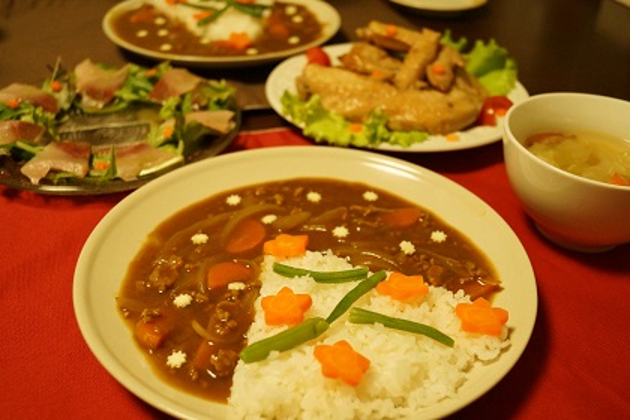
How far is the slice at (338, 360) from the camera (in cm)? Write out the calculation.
Opposite edges: (316, 346), (363, 376)
Real size ≈ 2.6 cm
Size in the image = √((363 − 316)² + (376 − 346)²) = 56 px
Focal length ≈ 680 px
Depth = focal length × real size / size in the image = 680 × 2.6 / 56 = 31.6 cm
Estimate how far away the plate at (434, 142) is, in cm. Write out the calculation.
Opposite edges: (268, 75), (502, 128)
Real size ≈ 21.7 cm
Size in the image = √((502 − 268)² + (128 − 75)²) = 240 px
Depth = focal length × real size / size in the image = 680 × 21.7 / 240 = 61.5 cm
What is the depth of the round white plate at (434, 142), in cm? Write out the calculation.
Opposite edges: (268, 75), (502, 128)
Real size ≈ 21.7 cm
Size in the image = √((502 − 268)² + (128 − 75)²) = 240 px
Depth = focal length × real size / size in the image = 680 × 21.7 / 240 = 61.5 cm
